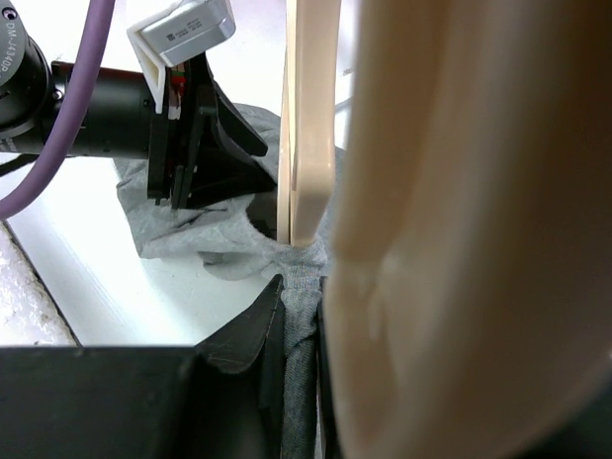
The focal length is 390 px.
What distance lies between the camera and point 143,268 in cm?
44.0

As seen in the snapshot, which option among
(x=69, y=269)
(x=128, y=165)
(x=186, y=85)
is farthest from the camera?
(x=69, y=269)

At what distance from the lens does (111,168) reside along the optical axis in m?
0.451

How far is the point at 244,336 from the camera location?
84 millimetres

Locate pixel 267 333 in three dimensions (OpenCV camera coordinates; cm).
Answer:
(-0.9, 2.3, 8.6)

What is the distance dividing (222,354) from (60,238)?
0.447 m

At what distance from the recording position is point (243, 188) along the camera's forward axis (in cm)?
30.1

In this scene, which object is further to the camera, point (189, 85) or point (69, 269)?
point (69, 269)

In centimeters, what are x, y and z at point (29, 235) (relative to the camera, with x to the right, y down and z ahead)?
(-31.3, 0.7, 43.1)

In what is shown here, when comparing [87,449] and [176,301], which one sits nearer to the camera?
[87,449]

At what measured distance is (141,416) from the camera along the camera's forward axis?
0.099ft

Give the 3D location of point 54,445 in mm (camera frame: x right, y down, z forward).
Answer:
(-19, 16, 29)

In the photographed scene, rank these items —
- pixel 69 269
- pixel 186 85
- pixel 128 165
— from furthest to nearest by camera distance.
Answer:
pixel 69 269, pixel 128 165, pixel 186 85

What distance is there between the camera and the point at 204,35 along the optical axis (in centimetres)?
18.9

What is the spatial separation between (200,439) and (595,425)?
0.120 ft

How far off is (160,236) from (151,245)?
0.056 feet

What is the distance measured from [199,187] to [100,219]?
0.225 m

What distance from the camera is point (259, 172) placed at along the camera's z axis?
299 millimetres

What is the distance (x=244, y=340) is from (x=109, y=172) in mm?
437

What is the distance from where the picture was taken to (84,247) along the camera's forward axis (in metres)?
0.436

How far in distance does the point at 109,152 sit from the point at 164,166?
35 mm

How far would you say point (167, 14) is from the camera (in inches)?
6.94

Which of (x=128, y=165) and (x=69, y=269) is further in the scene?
(x=69, y=269)
